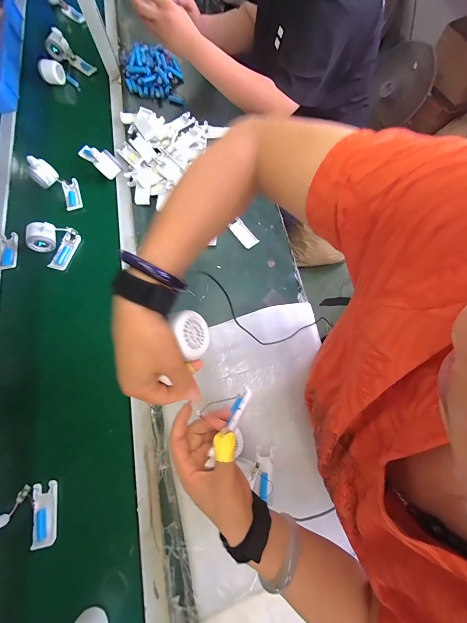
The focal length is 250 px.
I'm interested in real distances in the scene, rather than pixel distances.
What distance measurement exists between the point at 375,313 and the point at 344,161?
4.76 inches

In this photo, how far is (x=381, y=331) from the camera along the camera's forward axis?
196mm

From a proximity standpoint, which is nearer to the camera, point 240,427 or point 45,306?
point 240,427

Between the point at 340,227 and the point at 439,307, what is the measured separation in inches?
3.69

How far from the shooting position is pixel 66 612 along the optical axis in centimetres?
54.3

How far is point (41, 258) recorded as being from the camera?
0.760 metres

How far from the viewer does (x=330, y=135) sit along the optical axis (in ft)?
0.734

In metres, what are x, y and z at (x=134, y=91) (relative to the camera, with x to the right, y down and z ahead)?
(-0.321, -0.725, 0.846)

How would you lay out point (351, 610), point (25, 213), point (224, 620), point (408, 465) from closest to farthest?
1. point (408, 465)
2. point (351, 610)
3. point (224, 620)
4. point (25, 213)

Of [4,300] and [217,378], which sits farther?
[4,300]

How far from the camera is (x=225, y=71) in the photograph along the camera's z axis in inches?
27.80

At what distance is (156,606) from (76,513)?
214 millimetres

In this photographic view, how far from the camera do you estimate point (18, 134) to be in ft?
2.748

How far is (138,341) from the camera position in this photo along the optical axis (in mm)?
221

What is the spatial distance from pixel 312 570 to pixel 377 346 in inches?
11.40

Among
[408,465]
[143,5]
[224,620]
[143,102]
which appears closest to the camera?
[408,465]

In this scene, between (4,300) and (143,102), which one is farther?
(143,102)

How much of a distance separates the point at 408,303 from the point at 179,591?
24.05 inches

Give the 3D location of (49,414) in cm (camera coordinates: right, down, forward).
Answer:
(-41.4, 23.4, 59.2)

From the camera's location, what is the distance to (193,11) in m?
0.717

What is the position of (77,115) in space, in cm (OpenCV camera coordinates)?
(-55.5, -70.5, 93.3)

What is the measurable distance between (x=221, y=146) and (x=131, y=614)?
0.735 metres

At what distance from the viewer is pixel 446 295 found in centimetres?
15.0
